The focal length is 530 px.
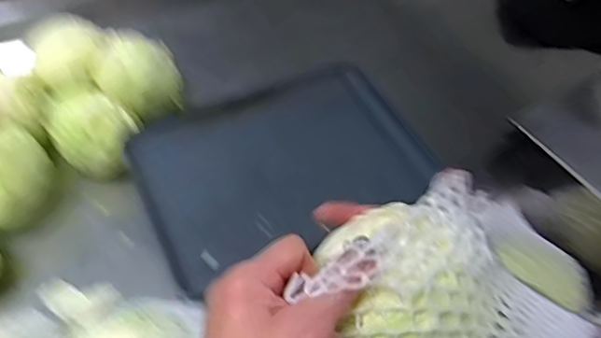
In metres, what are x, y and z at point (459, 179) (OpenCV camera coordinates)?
(0.103, 0.007, 0.342)

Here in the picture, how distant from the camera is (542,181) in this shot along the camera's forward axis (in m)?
0.658

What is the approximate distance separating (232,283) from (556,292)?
440 millimetres

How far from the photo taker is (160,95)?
2.492ft

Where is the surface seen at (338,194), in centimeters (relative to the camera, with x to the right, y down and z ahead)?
(4.3, 2.9, 59.9)

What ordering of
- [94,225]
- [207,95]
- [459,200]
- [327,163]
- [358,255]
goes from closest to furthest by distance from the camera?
[358,255] → [459,200] → [327,163] → [94,225] → [207,95]

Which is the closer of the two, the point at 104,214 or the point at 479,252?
the point at 479,252

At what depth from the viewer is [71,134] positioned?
0.676 m

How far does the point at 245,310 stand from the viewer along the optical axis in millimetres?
269

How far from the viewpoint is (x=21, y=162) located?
25.00 inches

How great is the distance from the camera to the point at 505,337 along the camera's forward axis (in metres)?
0.294

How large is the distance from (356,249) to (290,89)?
0.455 metres

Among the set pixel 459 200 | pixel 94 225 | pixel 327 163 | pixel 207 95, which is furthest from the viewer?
pixel 207 95

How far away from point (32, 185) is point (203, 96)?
296 millimetres

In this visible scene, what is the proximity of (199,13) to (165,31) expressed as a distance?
68mm

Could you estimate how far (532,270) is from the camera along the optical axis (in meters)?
0.589

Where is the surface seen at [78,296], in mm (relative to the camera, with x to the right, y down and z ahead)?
(-267, 153, 633)

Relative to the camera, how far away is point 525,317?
0.304 m

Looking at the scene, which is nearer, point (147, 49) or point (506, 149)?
point (506, 149)

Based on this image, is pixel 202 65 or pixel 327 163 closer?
pixel 327 163

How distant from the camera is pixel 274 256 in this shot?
11.57 inches

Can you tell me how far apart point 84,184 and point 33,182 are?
0.101m

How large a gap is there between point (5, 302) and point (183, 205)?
10.06 inches
